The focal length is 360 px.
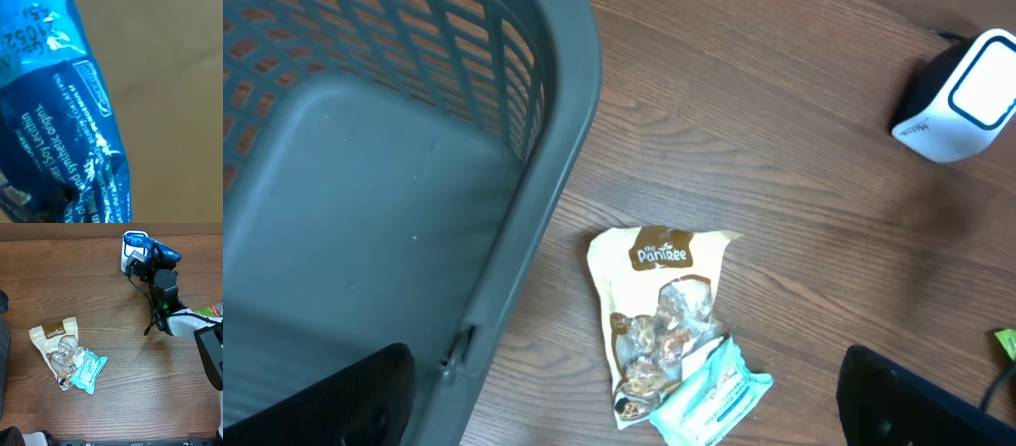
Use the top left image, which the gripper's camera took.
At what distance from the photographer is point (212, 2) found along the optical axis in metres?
0.25

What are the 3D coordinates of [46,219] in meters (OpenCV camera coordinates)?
(-0.015, 0.024, 0.079)

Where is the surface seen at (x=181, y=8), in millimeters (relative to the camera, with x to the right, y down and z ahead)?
(48, -70, 252)

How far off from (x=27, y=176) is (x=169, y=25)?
0.20 meters

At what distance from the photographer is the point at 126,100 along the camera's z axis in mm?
272

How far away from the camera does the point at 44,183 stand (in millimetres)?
76

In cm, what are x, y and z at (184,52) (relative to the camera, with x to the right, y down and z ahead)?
(5.2, -4.2, 26.1)

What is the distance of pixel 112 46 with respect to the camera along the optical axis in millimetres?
260

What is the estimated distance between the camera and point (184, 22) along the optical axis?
0.836ft

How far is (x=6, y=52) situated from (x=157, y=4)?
19.3 cm

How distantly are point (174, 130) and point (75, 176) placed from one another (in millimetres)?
211

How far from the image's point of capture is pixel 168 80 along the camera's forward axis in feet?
0.88

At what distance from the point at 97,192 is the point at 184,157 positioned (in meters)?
0.22

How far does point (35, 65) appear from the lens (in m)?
0.08

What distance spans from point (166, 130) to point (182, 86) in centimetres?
3.6

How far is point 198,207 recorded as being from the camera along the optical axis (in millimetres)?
297

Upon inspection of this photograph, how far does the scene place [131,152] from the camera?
284 mm
